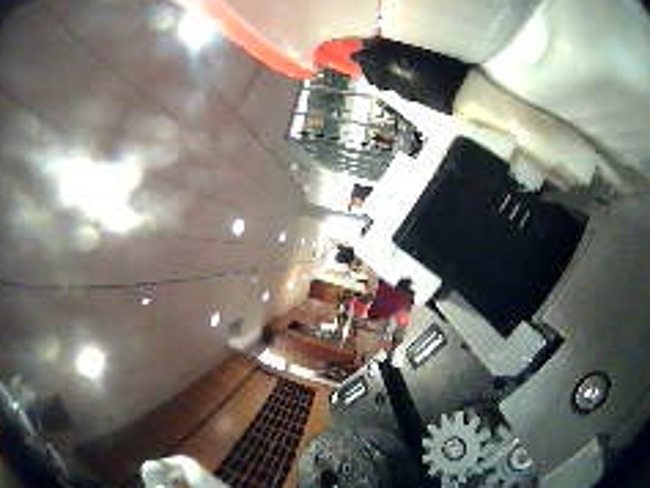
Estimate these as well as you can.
Is the point at (237, 308) nearer the camera than the point at (234, 111), or is it the reverse?
(A) the point at (237, 308)
(B) the point at (234, 111)
-> B
